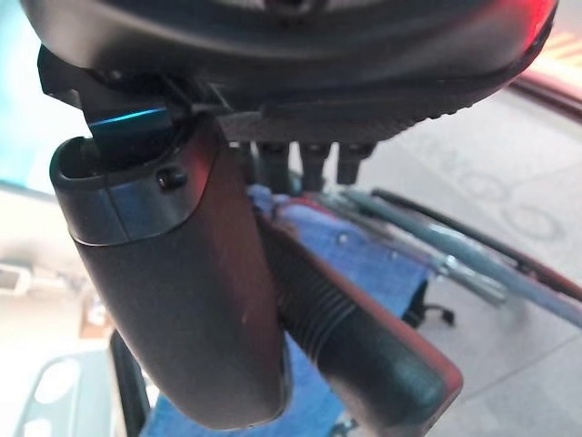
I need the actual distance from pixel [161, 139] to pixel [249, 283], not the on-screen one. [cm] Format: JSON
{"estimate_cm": 3.9}
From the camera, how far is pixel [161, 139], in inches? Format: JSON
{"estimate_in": 2.2}
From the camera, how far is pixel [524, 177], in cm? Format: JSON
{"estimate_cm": 64.9}
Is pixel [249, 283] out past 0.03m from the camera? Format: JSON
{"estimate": true}
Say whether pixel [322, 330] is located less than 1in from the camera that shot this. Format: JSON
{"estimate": false}
